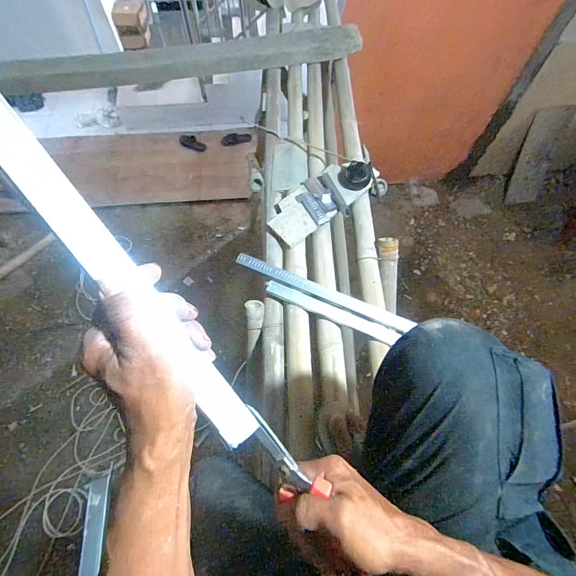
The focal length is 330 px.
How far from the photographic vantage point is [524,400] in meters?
0.309

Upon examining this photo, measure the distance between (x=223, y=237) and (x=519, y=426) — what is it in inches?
105.06

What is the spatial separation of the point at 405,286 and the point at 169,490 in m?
2.680

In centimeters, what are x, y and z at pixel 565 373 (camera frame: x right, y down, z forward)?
(180.1, 55.4, 210.8)

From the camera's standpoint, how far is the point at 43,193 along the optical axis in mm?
225

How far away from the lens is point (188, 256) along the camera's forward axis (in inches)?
108.82

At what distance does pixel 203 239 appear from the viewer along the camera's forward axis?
275.8 cm

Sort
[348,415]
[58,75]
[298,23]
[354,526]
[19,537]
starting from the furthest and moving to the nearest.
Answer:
[19,537] → [298,23] → [58,75] → [348,415] → [354,526]

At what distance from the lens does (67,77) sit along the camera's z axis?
122.1 cm

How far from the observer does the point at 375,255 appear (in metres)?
0.838

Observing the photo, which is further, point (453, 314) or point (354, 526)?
point (453, 314)

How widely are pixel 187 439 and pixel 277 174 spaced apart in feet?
2.759

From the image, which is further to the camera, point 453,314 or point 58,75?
point 453,314

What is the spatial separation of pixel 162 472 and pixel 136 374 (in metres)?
0.074

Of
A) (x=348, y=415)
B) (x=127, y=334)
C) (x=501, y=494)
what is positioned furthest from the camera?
(x=348, y=415)

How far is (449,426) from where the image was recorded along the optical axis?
31.8 cm

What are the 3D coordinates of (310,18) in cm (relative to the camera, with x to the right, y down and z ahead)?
(9.7, -114.8, 138.7)

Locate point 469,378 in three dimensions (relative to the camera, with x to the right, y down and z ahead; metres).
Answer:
(0.175, 0.087, 0.314)

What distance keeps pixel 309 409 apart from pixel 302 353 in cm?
11.7

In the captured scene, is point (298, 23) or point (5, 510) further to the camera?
point (5, 510)

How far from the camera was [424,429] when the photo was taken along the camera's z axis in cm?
33.0

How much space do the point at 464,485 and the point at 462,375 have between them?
4.12 inches

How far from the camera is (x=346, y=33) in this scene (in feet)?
3.832
